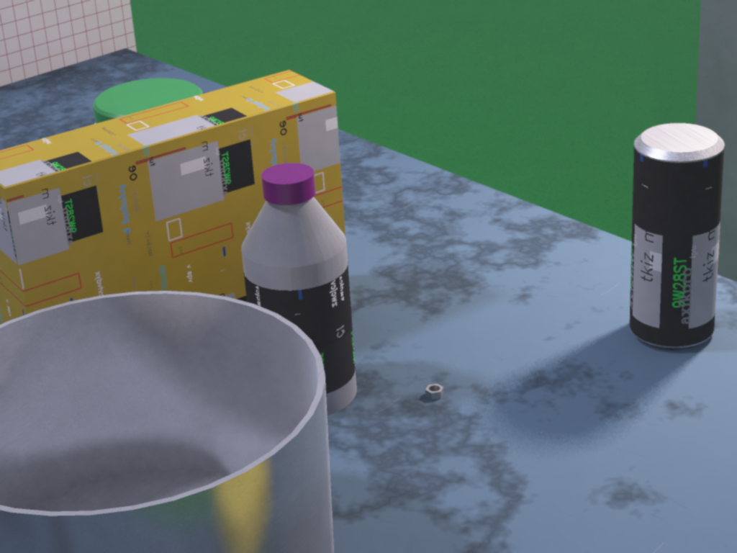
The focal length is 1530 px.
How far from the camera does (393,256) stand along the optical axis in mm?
1091

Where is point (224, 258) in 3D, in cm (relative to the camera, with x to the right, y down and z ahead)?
(-9.0, -1.1, 95.2)

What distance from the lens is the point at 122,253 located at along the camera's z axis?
0.908m

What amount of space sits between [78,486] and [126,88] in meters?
0.310

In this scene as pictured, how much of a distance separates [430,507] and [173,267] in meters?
0.228

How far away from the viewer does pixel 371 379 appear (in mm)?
944

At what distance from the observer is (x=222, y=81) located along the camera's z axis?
3431 mm

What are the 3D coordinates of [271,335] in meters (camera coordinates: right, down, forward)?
(-0.050, 0.030, 0.790)

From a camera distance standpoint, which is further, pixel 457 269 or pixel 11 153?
pixel 457 269

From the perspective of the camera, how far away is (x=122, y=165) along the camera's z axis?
887 mm

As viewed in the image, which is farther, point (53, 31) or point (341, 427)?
point (53, 31)

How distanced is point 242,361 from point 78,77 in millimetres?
731

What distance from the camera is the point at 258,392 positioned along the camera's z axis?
81.5 centimetres

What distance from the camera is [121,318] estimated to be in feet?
2.684

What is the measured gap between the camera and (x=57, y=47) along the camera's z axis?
1489mm

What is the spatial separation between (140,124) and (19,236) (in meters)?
0.108
